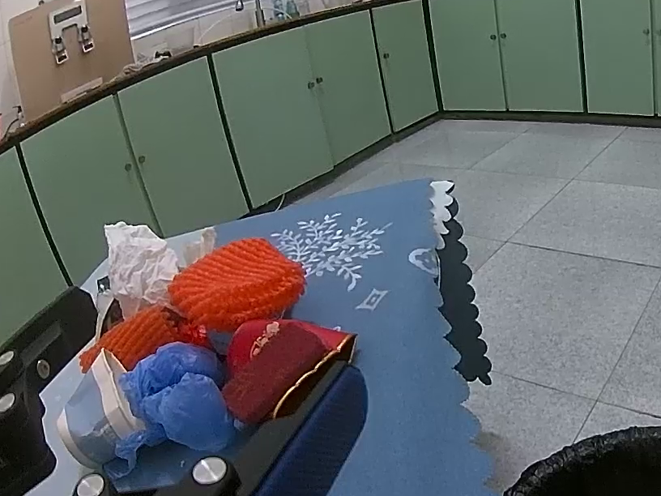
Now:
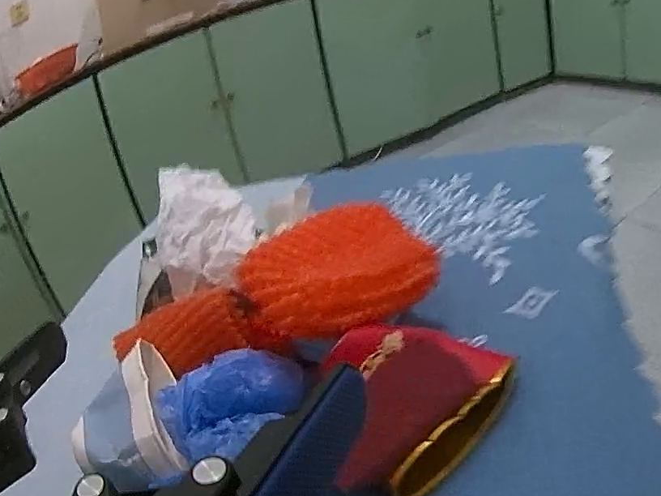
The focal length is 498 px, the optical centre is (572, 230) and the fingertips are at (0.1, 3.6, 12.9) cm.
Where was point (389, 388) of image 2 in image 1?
[268, 357]
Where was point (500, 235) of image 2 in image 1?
[357, 256]
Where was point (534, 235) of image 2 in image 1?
[380, 253]
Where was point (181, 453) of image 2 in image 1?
[139, 417]
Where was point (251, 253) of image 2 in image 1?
[176, 277]
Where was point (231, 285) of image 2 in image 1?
[164, 303]
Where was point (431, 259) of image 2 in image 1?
[298, 273]
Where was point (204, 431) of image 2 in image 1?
[154, 395]
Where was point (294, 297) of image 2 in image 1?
[206, 300]
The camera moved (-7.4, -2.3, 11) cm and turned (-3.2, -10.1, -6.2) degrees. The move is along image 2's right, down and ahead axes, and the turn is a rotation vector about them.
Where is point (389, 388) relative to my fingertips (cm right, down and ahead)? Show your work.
Same point in image 1: (268, 357)
Lens distortion: noticeable, but triangulation still works here
With the camera's turn undone = (268, 357) rotated by (3.2, 10.1, 6.2) degrees = (371, 293)
Disparity in y = 293 - 388 = -95 px
Pixels from centre = 293 - 230 = 63 px
Depth = (focal length * move down - pixels from centre * move ahead) / disparity = (498 * (-2.3) - 63 * 11) / (-95) = (-1145.4 - 693) / (-95) = -1838.4 / (-95) = 19.4 cm
Right of the camera ≈ -7.8 cm
Down from the camera ≈ 6.7 cm
From the fingertips = (right, down, depth) - fingertips = (-7.8, 6.7, 19.4) - (0.1, 3.6, 12.9) = (-7.9, 3.1, 6.5) cm
Would closing now pinch that exact spot? no
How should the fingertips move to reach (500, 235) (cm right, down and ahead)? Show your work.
Same point in image 1: (357, 256)
Lens distortion: too large to triangulate
Estimated depth ≈ 38.6 cm
Right of the camera = (x - centre x) * depth / focal length = (500 - 572) * 38.6 / 498 = -5.6 cm
Down from the camera = (y - centre y) * depth / focal length = (235 - 230) * 38.6 / 498 = 0.4 cm
From the fingertips = (right, down, depth) - fingertips = (-5.6, 0.4, 38.6) - (0.1, 3.6, 12.9) = (-5.7, -3.2, 25.7) cm
Would closing now pinch that exact spot? no
